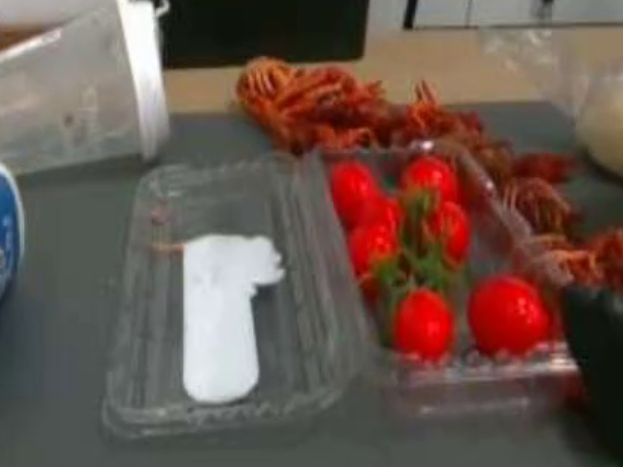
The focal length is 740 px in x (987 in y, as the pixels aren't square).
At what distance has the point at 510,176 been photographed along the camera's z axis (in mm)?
497

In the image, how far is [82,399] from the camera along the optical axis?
31.7 centimetres

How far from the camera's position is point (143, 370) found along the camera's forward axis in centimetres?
33.0

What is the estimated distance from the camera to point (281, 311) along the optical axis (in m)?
0.37

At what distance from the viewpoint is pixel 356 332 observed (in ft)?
1.05

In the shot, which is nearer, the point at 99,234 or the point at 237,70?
the point at 99,234

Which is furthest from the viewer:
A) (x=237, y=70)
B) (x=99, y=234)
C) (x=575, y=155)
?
(x=237, y=70)

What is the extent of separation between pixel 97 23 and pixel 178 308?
187mm

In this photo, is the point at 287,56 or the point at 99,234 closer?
the point at 99,234

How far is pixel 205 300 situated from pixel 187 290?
14mm

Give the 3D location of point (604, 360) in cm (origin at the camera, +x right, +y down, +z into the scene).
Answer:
(4.3, 1.4, 11.9)

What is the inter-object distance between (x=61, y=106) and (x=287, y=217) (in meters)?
0.16

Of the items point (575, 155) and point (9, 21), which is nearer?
point (575, 155)

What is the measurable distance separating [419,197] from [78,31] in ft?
0.78

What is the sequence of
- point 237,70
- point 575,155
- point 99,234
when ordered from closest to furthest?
1. point 99,234
2. point 575,155
3. point 237,70

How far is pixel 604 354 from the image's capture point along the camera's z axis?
119 millimetres

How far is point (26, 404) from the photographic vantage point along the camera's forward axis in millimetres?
312

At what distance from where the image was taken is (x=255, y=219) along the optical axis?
1.451 feet

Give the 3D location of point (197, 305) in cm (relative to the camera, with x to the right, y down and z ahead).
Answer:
(-5.9, 2.8, 37.5)

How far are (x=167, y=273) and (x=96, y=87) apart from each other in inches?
5.14

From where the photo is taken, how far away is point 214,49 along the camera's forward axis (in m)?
0.73

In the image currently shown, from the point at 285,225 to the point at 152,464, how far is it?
16.6 centimetres

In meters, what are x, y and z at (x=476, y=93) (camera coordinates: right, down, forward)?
(0.141, -0.092, 0.694)
